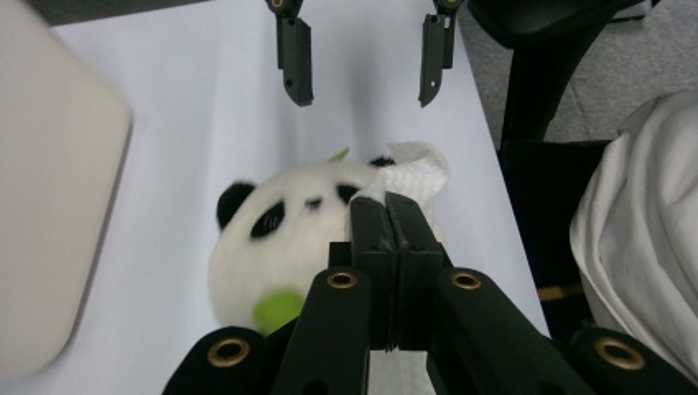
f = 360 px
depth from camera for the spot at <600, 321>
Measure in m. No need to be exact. 0.31 m
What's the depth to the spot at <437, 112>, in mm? 320 mm
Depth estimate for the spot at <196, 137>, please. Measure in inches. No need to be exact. 13 in
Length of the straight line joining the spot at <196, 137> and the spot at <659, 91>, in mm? 1328 mm
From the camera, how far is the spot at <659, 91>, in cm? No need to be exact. 107 cm
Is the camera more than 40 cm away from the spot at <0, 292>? Nope
